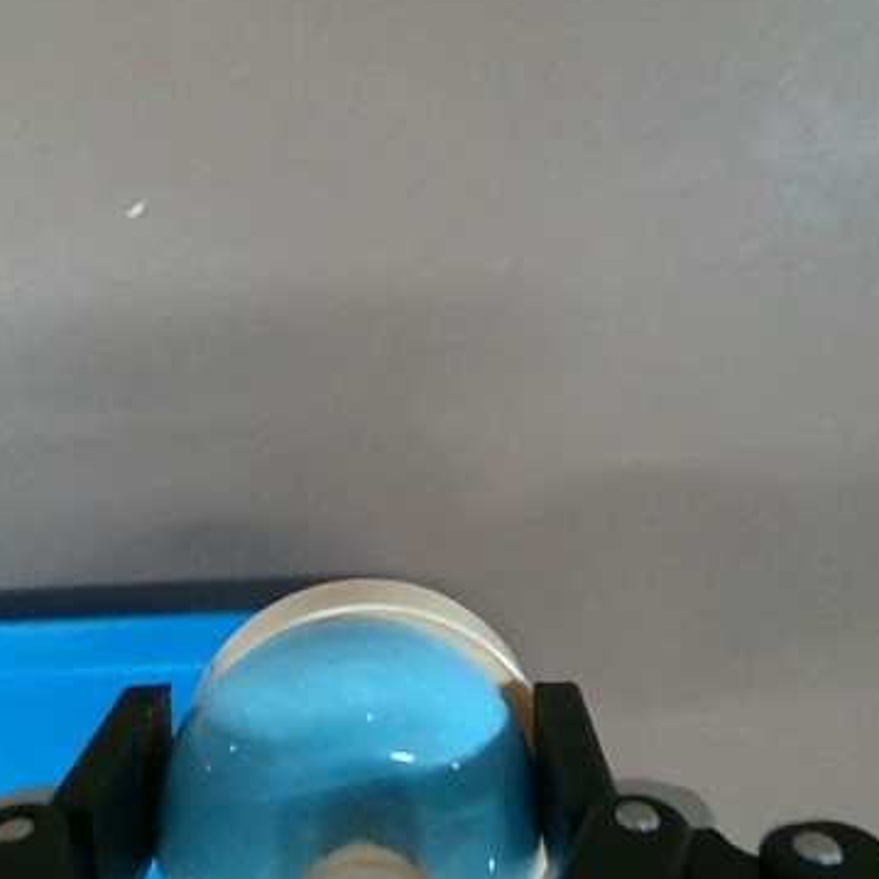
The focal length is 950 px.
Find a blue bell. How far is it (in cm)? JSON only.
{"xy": [346, 792], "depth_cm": 12.4}
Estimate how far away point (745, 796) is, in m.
0.25
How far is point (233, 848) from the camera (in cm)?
12.5
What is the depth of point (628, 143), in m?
0.24
